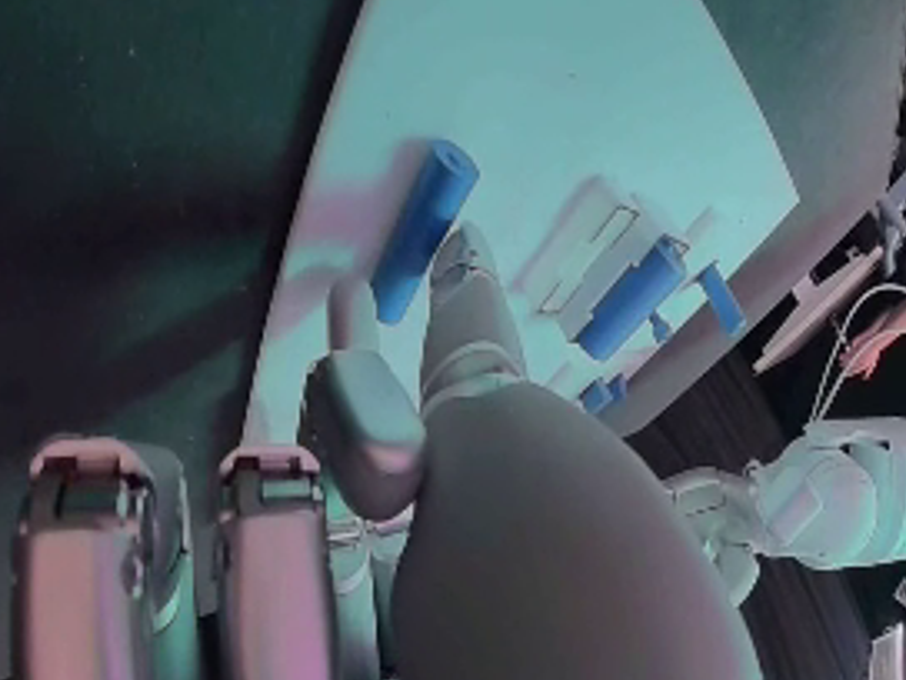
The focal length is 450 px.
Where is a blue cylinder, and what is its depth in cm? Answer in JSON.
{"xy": [661, 265], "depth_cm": 18.2}
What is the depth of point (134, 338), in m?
0.12
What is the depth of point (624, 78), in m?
0.12
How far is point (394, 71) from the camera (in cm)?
9.3
